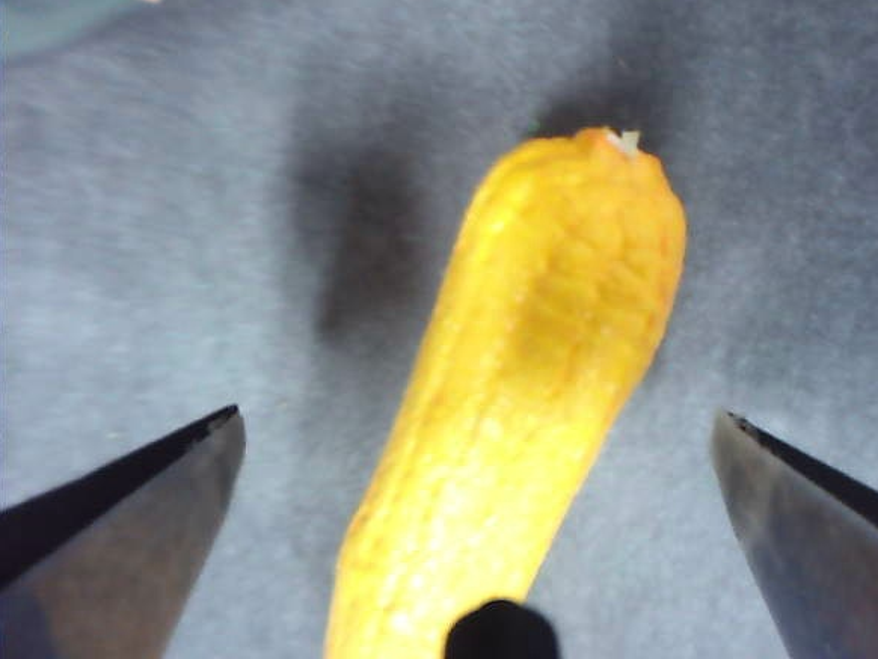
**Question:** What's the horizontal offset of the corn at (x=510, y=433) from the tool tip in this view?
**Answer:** Roughly 0.002 m right.

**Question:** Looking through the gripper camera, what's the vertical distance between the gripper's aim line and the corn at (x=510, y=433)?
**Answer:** About 0.009 m up.

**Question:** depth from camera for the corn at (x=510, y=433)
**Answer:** It's about 0.114 m away.

